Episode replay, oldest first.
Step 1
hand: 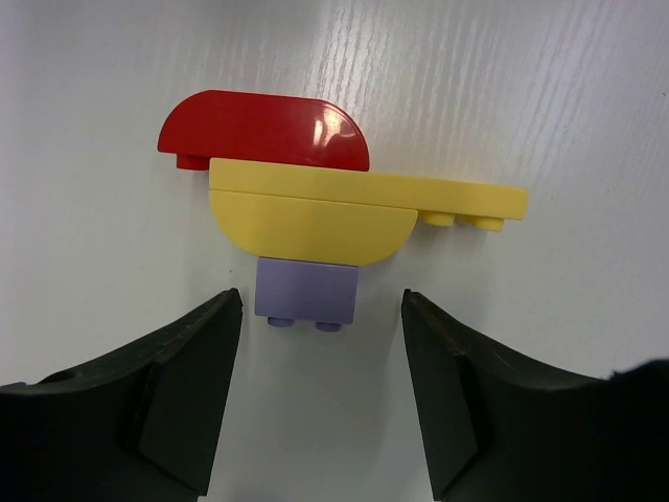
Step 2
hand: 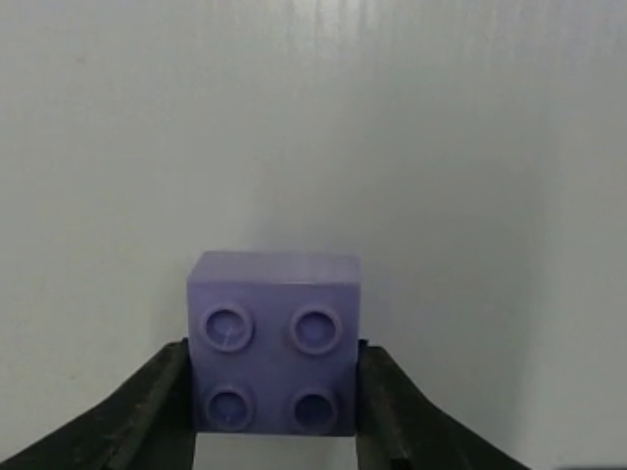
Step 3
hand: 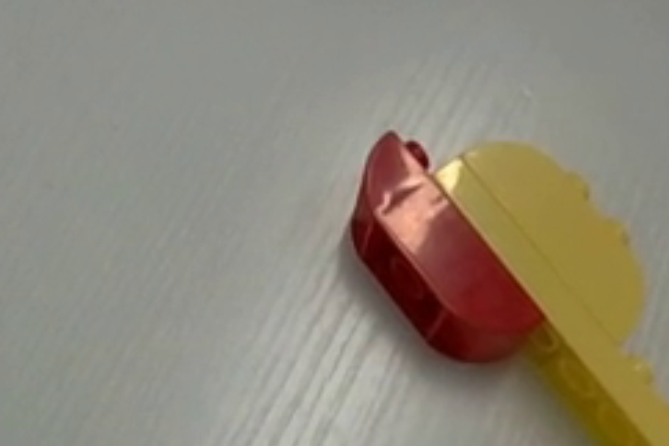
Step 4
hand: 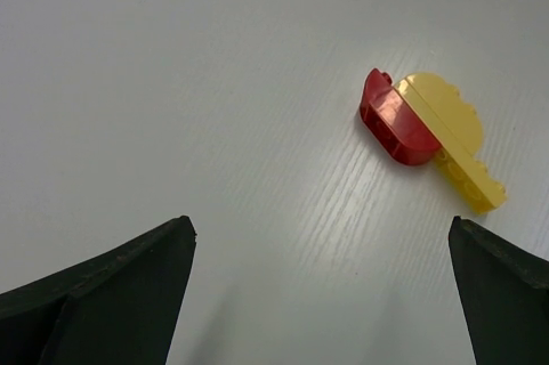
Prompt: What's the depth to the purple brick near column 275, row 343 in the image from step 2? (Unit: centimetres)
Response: 13.1 centimeters

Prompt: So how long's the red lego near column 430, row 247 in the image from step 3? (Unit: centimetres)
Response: 6.2 centimeters

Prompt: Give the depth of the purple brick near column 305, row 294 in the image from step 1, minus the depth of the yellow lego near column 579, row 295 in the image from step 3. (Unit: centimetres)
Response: -14.3 centimeters

